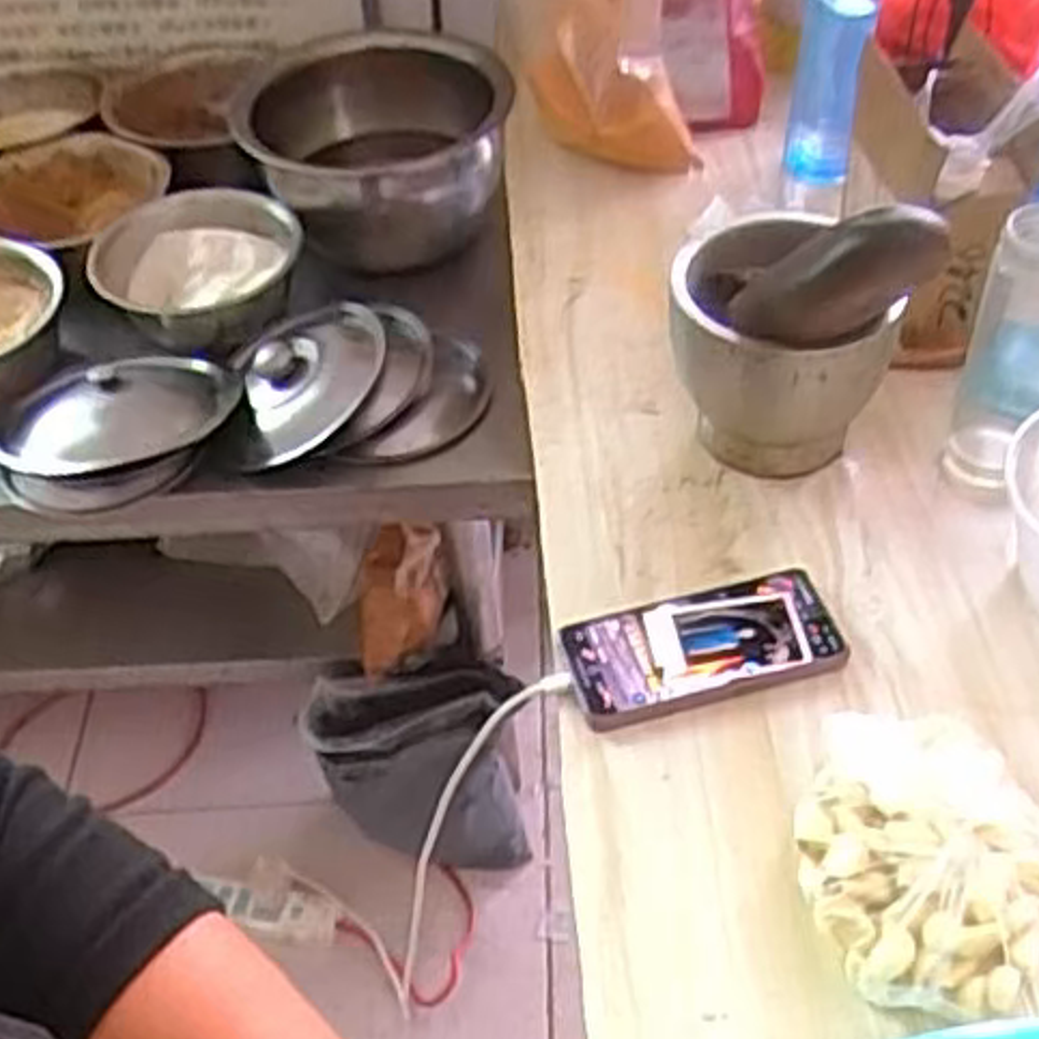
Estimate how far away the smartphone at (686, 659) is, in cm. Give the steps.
Edge pixels: (572, 685), (833, 616)
Actual size parallel to the image plane ≈ 16.0 cm
Apparent size = sqrt((833 - 572)^2 + (685 - 616)^2) = 270 px
Focal length ≈ 1270 px
Distance = focal length * actual size / apparent size = 1270 * 16.0 / 270 = 75.3 cm
